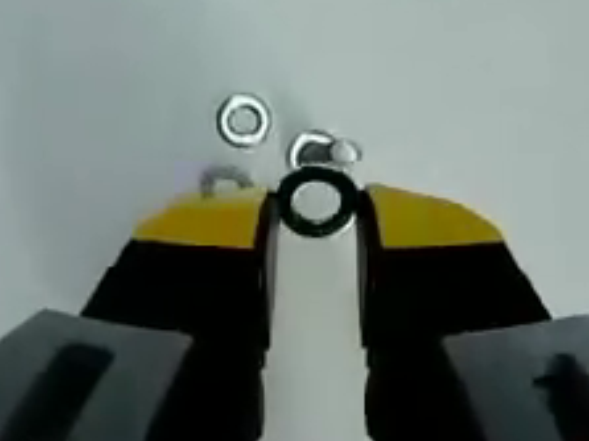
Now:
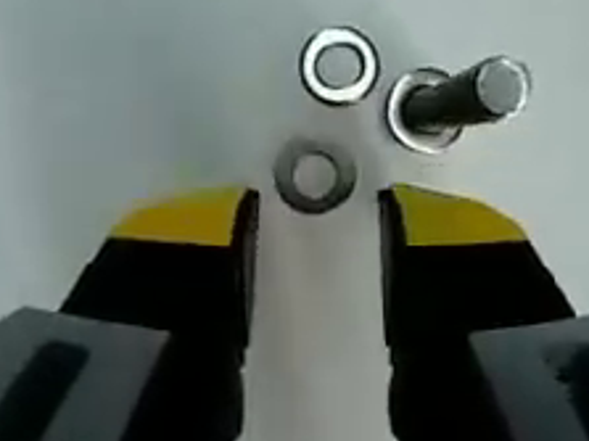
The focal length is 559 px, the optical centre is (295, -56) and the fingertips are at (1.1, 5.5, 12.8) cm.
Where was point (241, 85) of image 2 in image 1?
[178, 130]
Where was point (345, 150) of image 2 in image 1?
[248, 177]
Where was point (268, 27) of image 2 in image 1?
[194, 90]
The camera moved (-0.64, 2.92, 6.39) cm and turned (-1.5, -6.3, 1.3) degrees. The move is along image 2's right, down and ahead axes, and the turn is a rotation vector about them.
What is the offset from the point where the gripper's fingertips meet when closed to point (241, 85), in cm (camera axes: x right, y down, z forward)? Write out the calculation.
Same point in image 1: (178, 130)
Lens distortion: too large to triangulate
Estimated depth ≈ 13.3 cm
Right of the camera = (x - centre x) · depth / focal length = (241 - 295) · 13.3 / 559 = -1.3 cm
Down from the camera = (y - centre y) · depth / focal length = (85 - (-56)) · 13.3 / 559 = 3.4 cm
Offset = (right, down, depth) - fingertips = (-1.3, 3.4, 13.3) - (1.1, 5.5, 12.8) = (-2.4, -2.1, 0.5) cm
Between the fingers? no
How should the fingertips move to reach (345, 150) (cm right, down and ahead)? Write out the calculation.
Same point in image 1: (248, 177)
Lens distortion: too large to triangulate
Estimated depth ≈ 12.7 cm
Right of the camera ≈ 1.2 cm
Down from the camera ≈ 4.9 cm
Offset = (right, down, depth) - fingertips = (1.2, 4.9, 12.7) - (1.1, 5.5, 12.8) = (0.1, -0.6, -0.1) cm
Between the fingers? yes
